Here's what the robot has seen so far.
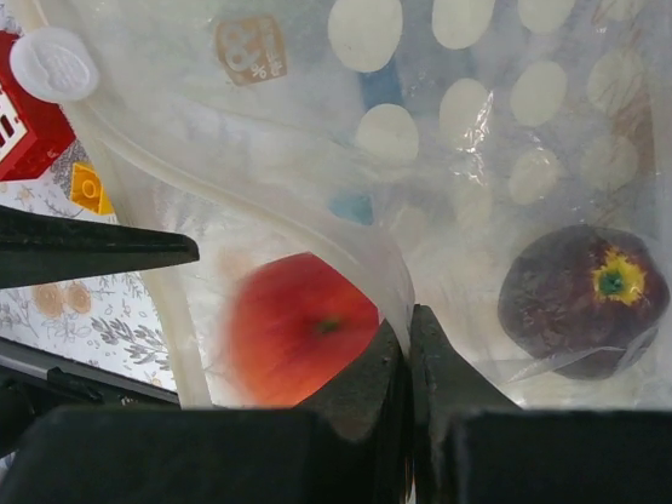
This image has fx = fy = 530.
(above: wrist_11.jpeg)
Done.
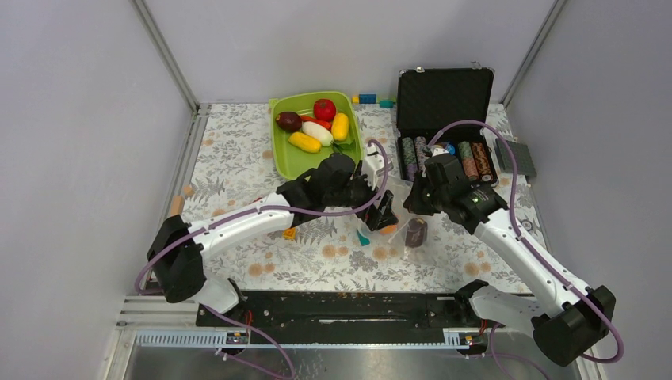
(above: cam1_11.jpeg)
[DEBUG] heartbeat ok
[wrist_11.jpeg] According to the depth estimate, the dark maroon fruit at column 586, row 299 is 28cm from the camera.
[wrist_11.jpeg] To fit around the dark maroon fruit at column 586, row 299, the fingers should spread 9cm.
